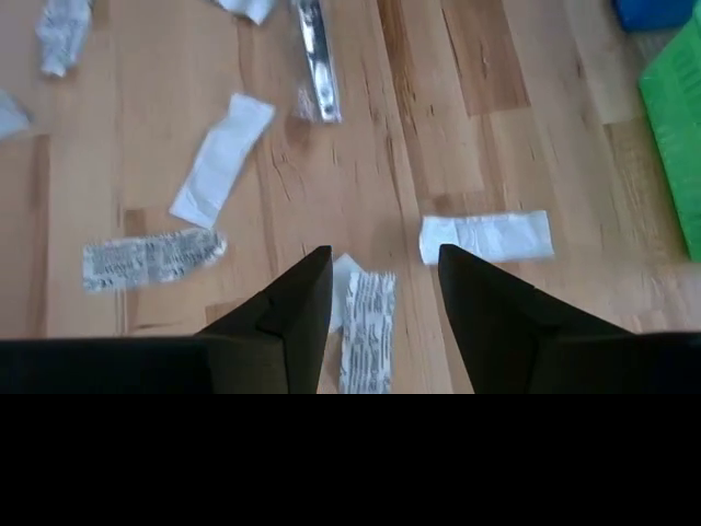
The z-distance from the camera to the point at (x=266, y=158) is 0.22 meters.
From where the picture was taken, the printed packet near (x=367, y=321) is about 0.20 meters away.
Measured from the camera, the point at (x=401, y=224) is 0.22 meters away.
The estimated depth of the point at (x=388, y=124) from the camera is 0.23 meters.
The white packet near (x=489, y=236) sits 0.21 meters from the camera.
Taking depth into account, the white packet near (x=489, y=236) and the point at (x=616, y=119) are 0.12 meters apart.
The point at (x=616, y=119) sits 0.23 meters from the camera.
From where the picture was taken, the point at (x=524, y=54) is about 0.24 meters away.
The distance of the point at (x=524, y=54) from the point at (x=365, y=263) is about 0.18 meters.
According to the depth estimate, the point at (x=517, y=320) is 0.06 meters from the camera.
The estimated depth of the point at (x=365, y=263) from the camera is 0.21 meters.
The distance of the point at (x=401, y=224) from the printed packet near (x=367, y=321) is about 0.06 meters.
